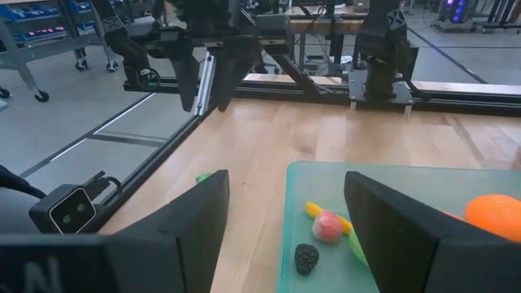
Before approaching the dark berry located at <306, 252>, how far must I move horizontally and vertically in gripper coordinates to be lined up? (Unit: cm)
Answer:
The sideways and vertical offset from the gripper's axis to the dark berry located at <306, 252> is 3.4 centimeters right and 12.8 centimeters down.
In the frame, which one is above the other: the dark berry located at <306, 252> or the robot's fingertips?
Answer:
The robot's fingertips appear above the dark berry located at <306, 252> in the frame.
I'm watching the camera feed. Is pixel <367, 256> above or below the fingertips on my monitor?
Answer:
In the image, pixel <367, 256> is below the fingertips.
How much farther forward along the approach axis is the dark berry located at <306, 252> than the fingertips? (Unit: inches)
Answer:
4.0 inches from the fingertips.
